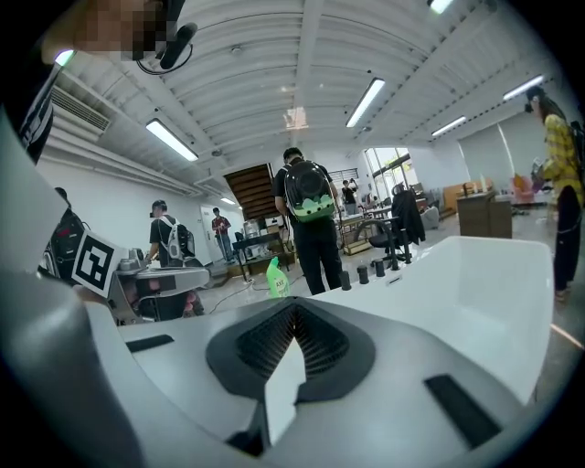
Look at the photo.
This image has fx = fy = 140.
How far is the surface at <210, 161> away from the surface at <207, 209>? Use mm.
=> It's about 2005 mm.
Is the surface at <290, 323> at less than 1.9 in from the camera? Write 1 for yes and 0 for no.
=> 0
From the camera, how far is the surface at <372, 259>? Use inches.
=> Somewhere near 86.7 in.
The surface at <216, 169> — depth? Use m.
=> It's 3.159 m away.
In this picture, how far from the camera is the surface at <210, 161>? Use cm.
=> Approximately 282.7 cm.
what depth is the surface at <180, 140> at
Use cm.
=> It's about 144.2 cm away.
